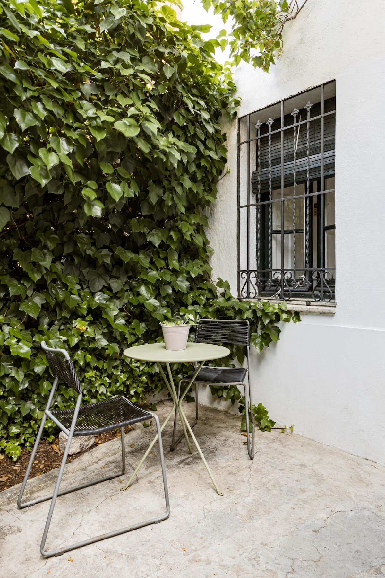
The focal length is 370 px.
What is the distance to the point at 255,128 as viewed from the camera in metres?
3.52

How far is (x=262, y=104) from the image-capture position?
3219 mm

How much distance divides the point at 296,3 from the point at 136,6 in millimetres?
1289

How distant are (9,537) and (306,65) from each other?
3.57 m

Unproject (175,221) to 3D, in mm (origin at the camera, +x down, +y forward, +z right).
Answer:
(-611, 3348, -153)

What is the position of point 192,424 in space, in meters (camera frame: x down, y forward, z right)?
(1.14, 3.11, 0.00)

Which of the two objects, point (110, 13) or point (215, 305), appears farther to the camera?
point (215, 305)

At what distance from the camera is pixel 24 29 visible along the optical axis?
1908mm

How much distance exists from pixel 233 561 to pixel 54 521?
917 mm

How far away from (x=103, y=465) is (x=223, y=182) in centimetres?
266

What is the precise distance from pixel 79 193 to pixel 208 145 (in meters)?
1.38

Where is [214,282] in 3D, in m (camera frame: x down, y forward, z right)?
(-0.07, 3.70, 0.22)

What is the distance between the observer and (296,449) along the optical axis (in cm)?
264

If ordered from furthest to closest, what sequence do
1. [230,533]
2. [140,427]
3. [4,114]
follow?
[140,427] → [4,114] → [230,533]

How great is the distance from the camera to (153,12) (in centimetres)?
263

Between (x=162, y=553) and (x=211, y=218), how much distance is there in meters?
2.86

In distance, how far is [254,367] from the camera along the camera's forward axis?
3219 mm

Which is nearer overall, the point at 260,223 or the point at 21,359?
the point at 21,359

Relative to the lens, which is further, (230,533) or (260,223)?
(260,223)

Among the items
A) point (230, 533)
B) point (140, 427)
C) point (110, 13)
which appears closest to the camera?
point (230, 533)

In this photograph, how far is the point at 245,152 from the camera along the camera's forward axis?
11.5 feet

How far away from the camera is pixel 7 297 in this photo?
258 cm

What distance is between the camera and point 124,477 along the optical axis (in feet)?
7.50
